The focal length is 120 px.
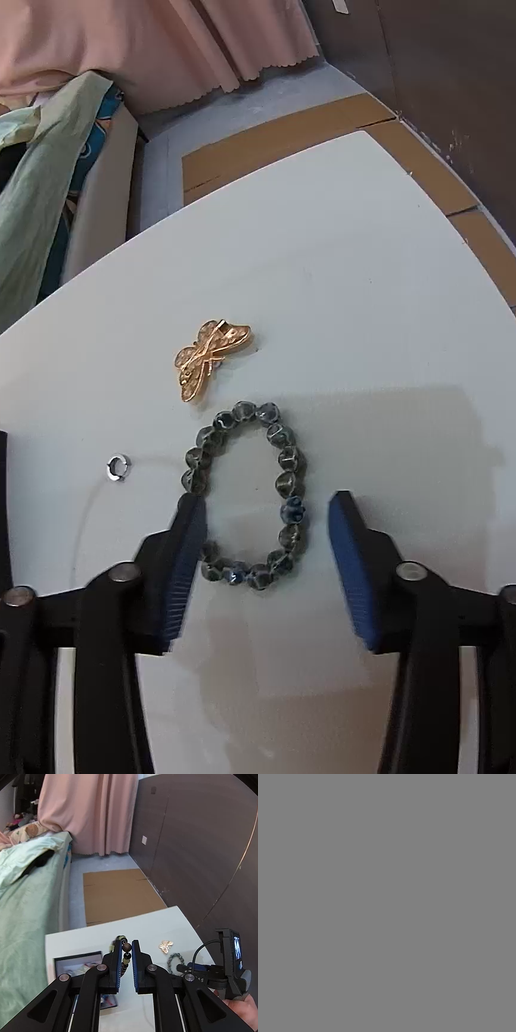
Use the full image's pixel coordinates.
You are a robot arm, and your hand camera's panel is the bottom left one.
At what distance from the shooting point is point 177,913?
388 millimetres

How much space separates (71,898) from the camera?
977 mm

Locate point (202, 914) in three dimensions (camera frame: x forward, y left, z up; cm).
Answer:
(67.3, -46.3, -6.3)

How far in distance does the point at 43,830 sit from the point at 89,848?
693 mm

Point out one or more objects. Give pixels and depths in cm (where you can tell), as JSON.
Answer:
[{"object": "green-and-black beaded bracelet", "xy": [126, 954]}, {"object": "black jewelry box", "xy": [77, 959], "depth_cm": 21.3}]

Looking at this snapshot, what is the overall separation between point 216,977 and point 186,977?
14.7cm

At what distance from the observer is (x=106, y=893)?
42.29 inches

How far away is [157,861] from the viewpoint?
1.069m

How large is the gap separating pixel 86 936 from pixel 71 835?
1338 mm

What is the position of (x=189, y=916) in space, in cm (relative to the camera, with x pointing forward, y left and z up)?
(79.1, -42.8, -8.6)

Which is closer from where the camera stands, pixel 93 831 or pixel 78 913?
pixel 78 913

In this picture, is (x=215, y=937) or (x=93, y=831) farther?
(x=93, y=831)

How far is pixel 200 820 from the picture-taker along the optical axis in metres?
0.522

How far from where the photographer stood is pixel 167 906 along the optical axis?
40.49 inches

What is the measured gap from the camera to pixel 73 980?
6.4 centimetres

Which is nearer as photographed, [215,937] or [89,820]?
[215,937]

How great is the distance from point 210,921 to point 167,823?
0.794 m

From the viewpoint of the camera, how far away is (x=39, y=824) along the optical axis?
961mm
